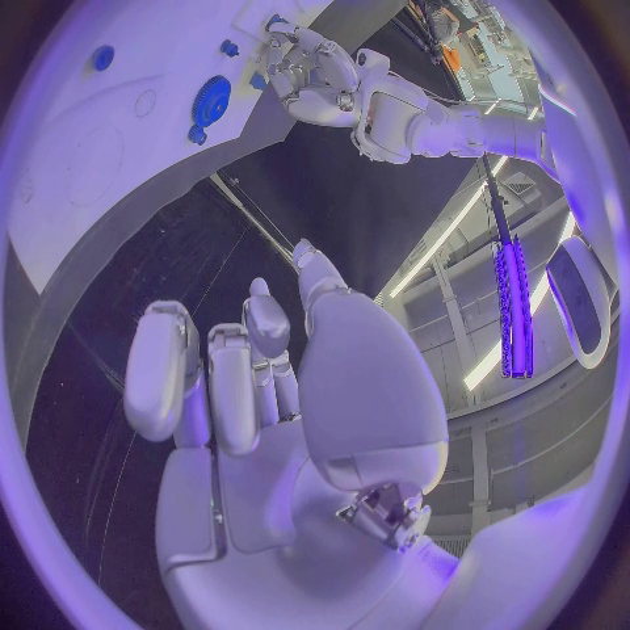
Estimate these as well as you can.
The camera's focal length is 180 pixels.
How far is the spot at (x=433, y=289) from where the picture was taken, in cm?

The spot at (x=433, y=289) sits about 237.3 cm away.

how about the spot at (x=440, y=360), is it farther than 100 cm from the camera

yes

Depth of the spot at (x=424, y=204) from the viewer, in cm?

Looks like 109.9 cm.

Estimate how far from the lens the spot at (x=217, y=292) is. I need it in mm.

757 mm or so.

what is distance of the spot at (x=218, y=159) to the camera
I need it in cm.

Depth: 28.8 cm.

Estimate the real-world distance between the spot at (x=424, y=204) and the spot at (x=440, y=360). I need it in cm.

About 198.6 cm, straight-line.

